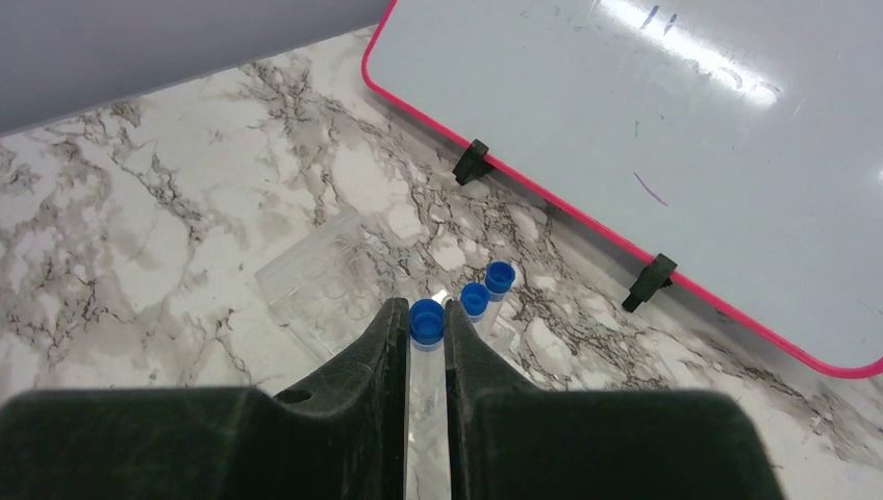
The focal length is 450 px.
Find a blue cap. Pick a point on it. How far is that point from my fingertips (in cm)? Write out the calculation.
Where the fingertips would meet: pixel (428, 310), depth ≈ 14.9 cm
Blue cap: pixel (427, 313), depth ≈ 13.9 cm
Forward = object depth - fingertip depth = 13.9 - 14.9 = -1.0 cm
Right of the fingertips ≈ 0.0 cm
Down from the fingertips ≈ 0.0 cm
Straight-line distance = √(forward² + right² + down²) = √((-1.0)² + 0.0² + 0.0²) = 1.0 cm
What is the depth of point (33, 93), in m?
0.38
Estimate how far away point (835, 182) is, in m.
0.25
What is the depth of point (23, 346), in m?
0.26
